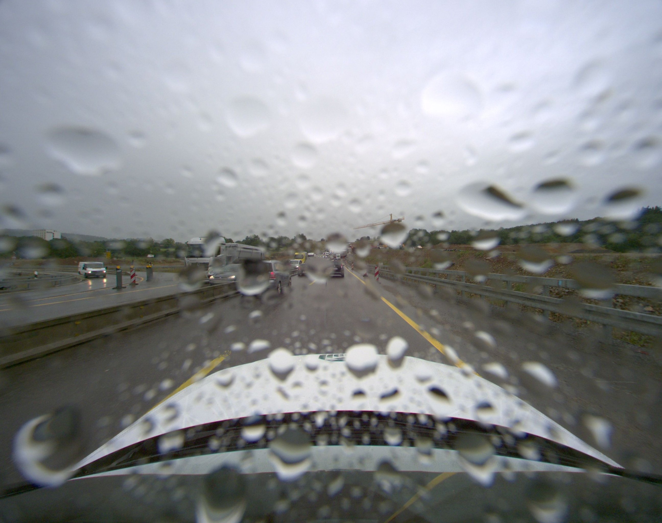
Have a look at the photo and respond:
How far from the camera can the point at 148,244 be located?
19.2 meters

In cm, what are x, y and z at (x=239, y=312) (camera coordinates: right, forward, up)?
(-396, 1017, -213)

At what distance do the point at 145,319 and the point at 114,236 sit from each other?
16593 mm

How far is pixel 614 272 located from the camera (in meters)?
10.7

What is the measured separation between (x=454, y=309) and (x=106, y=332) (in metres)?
8.99

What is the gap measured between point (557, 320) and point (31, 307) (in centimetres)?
1882

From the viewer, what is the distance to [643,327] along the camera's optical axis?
379cm

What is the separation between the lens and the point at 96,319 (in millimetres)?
5065

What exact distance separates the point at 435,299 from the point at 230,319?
929cm

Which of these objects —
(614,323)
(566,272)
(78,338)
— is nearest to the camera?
(614,323)

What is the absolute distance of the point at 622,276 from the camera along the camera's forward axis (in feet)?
33.8

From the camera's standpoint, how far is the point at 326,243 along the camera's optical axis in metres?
23.1

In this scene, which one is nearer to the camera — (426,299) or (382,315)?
(426,299)

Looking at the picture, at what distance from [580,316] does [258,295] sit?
384 inches

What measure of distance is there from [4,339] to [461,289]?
1125 cm

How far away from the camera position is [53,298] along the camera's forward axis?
11.9 metres

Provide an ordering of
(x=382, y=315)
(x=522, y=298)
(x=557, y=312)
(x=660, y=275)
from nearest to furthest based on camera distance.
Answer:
(x=557, y=312) < (x=522, y=298) < (x=660, y=275) < (x=382, y=315)

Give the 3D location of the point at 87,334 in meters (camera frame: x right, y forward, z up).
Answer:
(-4.85, 4.84, -1.44)

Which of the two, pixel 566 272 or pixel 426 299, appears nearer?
pixel 426 299

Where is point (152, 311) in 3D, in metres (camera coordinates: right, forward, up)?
(-4.82, 6.53, -1.33)

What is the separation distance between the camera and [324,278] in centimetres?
2297

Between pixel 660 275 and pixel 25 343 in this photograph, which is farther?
pixel 660 275

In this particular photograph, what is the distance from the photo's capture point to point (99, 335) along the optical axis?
5.05 meters
